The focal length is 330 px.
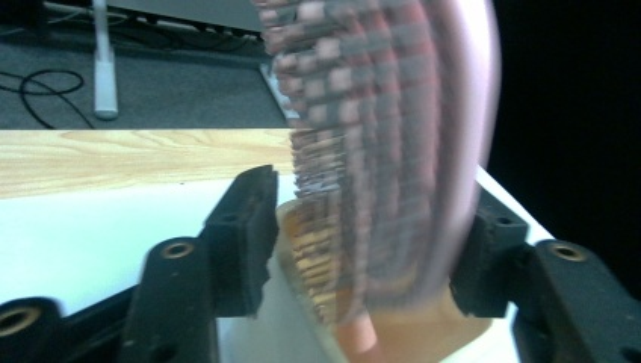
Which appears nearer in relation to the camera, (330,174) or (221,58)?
(330,174)

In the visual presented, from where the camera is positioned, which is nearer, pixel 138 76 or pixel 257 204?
pixel 257 204

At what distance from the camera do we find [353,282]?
8.9cm

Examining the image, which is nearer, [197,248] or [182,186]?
[197,248]

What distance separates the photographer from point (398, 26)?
67 mm

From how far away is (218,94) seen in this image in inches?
58.95

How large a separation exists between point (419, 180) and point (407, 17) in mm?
36

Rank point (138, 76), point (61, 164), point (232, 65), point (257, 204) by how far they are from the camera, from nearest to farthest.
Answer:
point (257, 204)
point (61, 164)
point (138, 76)
point (232, 65)

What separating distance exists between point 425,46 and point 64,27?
1.901 meters

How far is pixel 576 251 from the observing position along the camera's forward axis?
0.230 ft

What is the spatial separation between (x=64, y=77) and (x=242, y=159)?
1.302 meters

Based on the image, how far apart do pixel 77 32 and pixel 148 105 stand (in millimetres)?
563

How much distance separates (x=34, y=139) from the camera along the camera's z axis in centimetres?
27.2

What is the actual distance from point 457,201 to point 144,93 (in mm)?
1498

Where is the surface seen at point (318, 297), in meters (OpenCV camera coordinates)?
(-0.001, 0.031, 0.090)

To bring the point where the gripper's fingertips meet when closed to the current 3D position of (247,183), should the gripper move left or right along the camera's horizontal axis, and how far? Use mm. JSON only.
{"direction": "left", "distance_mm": 31}

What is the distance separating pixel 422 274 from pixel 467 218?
0.065 feet

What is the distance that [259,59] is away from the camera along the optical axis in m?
1.859

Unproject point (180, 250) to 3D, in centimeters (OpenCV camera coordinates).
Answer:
(-3.1, 1.5, 7.2)

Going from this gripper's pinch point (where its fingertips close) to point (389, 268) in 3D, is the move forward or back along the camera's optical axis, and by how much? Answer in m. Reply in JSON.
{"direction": "back", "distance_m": 0.025}

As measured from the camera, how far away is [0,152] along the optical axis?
9.98 inches

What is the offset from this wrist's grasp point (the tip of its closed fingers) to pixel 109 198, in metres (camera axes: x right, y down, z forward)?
(-0.162, 0.005, 0.122)

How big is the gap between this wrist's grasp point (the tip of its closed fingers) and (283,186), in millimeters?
201

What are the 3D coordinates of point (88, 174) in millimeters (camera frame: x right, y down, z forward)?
(-188, -6, 263)

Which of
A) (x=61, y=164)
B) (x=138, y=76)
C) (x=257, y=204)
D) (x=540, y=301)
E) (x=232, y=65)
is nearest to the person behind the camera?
(x=540, y=301)

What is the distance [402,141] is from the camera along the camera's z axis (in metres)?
0.075

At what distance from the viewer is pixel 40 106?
109.0 centimetres
